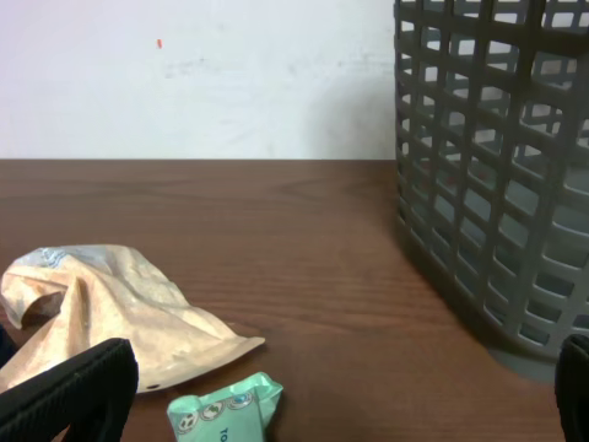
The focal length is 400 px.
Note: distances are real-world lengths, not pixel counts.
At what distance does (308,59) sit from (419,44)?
0.300 meters

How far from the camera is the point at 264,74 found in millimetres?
564

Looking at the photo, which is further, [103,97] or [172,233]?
[103,97]

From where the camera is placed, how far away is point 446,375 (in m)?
0.282

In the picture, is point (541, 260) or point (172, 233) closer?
point (541, 260)

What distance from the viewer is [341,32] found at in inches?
20.81

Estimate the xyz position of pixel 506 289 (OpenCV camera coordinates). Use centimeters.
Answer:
(14.4, 4.6, 25.9)

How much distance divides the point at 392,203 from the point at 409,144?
0.588 ft

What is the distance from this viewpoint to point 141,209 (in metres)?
0.501

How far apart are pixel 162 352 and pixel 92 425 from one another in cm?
20.9

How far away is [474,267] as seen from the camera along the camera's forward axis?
0.302 meters

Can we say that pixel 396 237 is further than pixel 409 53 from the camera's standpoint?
Yes

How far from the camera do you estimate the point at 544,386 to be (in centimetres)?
27.0

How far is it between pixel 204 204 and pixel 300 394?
29.9cm

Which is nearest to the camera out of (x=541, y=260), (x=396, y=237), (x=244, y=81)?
(x=541, y=260)

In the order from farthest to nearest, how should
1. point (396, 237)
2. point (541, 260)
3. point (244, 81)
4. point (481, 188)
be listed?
point (244, 81) > point (396, 237) > point (481, 188) > point (541, 260)

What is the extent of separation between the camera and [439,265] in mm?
339

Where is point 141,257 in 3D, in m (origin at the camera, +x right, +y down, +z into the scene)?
(-0.147, 0.035, 0.397)

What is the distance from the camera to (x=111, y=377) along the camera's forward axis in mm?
88

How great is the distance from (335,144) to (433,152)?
325mm

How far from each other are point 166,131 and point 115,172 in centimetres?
9.4

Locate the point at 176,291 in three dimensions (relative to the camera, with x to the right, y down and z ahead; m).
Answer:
(-0.103, 0.062, 0.359)

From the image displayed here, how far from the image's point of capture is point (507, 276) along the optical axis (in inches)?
9.95
